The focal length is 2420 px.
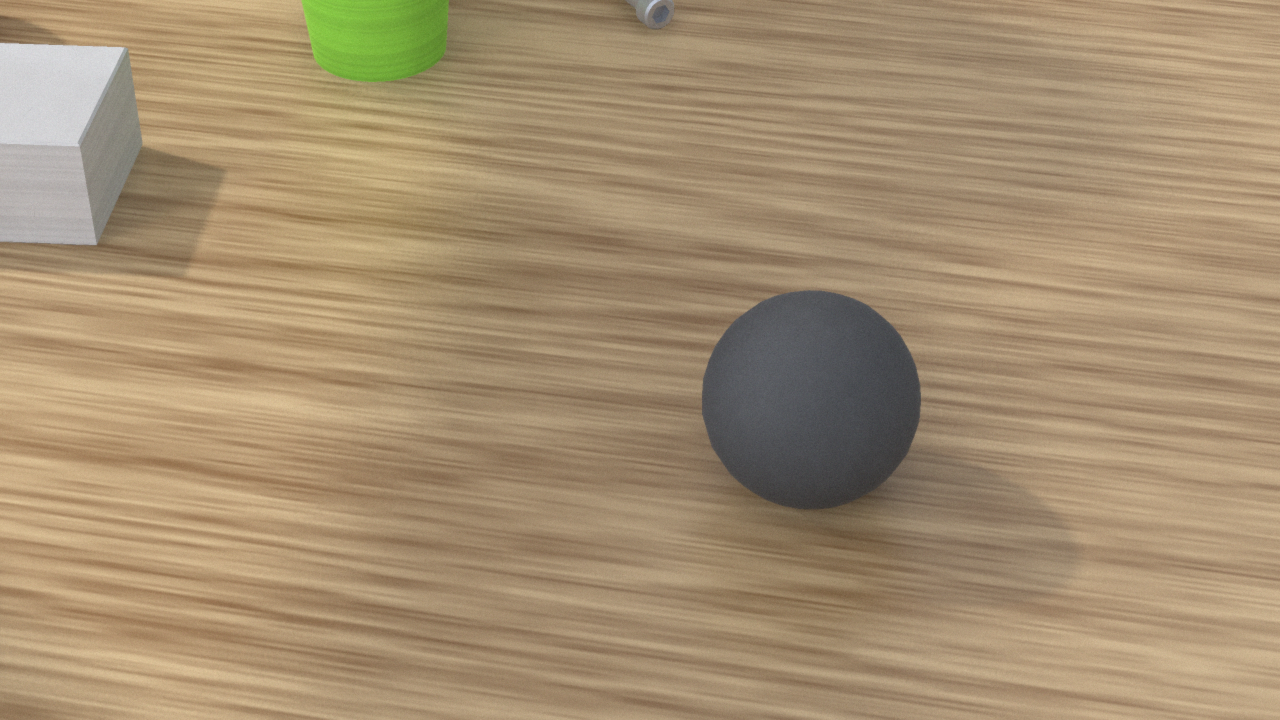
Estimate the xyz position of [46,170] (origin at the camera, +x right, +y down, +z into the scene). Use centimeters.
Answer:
(-17.6, -5.6, 72.0)

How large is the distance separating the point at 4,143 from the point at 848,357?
0.272 metres

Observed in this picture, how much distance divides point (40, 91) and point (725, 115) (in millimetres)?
218

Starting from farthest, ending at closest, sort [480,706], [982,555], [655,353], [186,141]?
1. [186,141]
2. [655,353]
3. [982,555]
4. [480,706]

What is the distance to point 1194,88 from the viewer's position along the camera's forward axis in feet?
2.644

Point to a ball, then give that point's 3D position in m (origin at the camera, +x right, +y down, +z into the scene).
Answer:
(811, 399), at (0.042, 0.010, 0.599)

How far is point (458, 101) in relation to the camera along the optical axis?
80.2cm

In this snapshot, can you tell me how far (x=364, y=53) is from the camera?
0.805 metres

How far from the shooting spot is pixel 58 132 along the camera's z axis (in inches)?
28.29

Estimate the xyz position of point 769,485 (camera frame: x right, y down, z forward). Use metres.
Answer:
(0.033, 0.032, 0.613)

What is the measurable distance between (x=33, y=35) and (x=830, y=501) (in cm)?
37.2

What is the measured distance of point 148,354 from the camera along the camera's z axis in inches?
27.25

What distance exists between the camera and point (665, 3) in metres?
0.834

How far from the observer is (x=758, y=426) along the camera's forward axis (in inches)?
23.78

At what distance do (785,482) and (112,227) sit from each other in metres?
0.250

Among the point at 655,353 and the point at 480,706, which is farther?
the point at 655,353

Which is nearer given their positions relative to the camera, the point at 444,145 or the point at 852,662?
the point at 852,662

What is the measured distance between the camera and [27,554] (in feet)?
2.047
